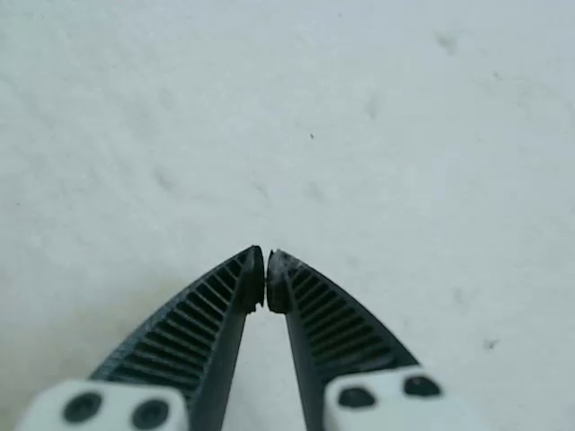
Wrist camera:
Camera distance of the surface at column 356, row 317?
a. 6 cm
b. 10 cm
b
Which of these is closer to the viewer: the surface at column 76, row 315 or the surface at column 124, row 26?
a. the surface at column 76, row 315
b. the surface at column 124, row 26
a
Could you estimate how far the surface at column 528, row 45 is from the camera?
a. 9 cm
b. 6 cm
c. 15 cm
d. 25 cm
d
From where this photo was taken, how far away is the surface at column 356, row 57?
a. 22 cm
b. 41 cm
a
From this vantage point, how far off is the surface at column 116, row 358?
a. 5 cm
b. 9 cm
b
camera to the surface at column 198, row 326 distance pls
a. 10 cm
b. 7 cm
a
